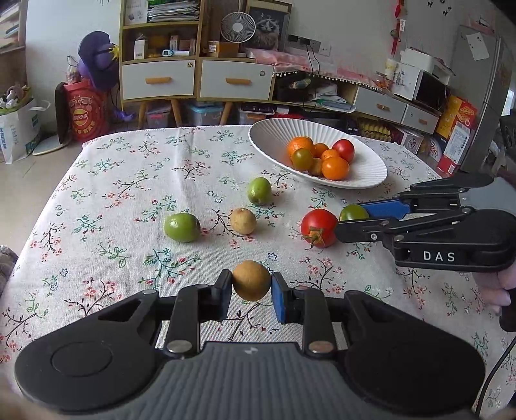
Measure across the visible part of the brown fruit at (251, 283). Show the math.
Physical size ≈ 2.5 cm
Edge pixels: (251, 260), (251, 301)
Size in the image = 301 − 260 = 41 px
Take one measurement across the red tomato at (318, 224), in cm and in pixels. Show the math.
Physical size ≈ 3.7 cm
Edge pixels: (317, 247), (320, 208)
Size in the image = √((320 − 317)² + (247 − 208)²) = 39 px
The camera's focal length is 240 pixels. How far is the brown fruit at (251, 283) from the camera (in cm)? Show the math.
Depth = focal length × physical size ÷ size in the image = 240 × 2.5 ÷ 41 = 14.6 cm
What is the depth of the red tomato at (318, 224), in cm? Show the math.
Depth = focal length × physical size ÷ size in the image = 240 × 3.7 ÷ 39 = 22.8 cm
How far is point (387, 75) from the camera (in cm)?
130.7
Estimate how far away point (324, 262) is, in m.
0.222
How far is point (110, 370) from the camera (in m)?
0.044
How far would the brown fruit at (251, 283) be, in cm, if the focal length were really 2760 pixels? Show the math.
Depth = focal length × physical size ÷ size in the image = 2760 × 2.5 ÷ 41 = 168.3 cm
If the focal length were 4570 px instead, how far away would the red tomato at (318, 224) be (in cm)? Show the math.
Depth = focal length × physical size ÷ size in the image = 4570 × 3.7 ÷ 39 = 433.6 cm
